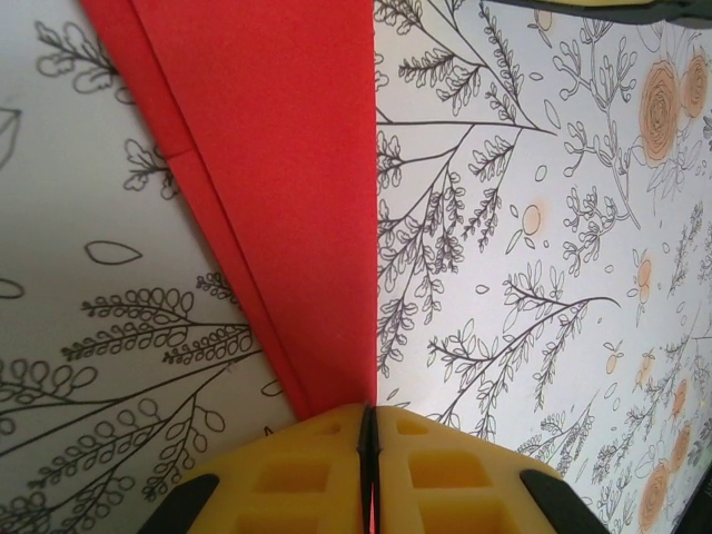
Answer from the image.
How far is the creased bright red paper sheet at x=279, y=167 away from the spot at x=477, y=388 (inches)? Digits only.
3.3

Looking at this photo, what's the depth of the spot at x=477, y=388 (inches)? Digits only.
4.7

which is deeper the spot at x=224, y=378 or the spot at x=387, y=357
spot at x=387, y=357

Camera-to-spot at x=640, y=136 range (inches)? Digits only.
6.4

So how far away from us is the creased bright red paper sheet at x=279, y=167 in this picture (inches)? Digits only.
2.9

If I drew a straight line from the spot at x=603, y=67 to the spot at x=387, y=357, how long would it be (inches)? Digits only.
4.7

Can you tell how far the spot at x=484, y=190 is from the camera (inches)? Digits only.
4.4

